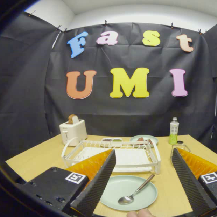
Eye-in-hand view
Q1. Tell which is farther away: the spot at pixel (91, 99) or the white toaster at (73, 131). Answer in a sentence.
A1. The spot at pixel (91, 99) is more distant.

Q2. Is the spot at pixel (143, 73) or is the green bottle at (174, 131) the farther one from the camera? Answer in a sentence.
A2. I'd go with the spot at pixel (143, 73).

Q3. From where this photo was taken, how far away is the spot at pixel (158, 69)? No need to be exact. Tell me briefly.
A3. Approximately 888 mm.

